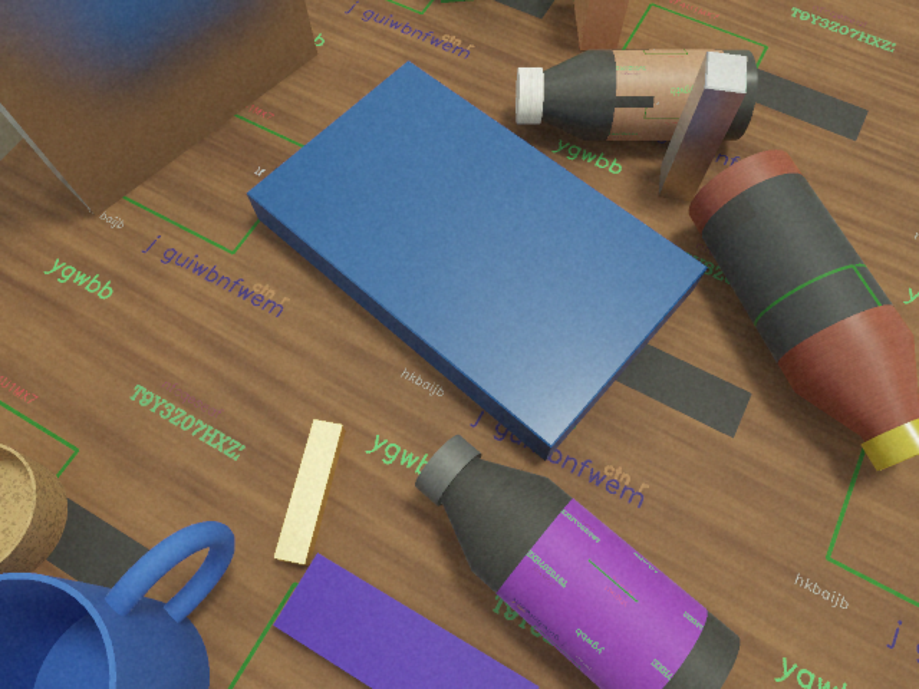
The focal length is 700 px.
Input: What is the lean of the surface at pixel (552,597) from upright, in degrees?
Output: 55 degrees
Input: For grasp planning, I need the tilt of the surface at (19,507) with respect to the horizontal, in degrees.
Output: 0 degrees
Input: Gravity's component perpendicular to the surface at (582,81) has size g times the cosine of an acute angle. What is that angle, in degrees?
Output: 32 degrees
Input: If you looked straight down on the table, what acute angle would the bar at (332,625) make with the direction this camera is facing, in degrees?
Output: 60 degrees
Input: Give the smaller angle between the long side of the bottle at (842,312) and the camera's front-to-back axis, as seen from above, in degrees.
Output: 19 degrees
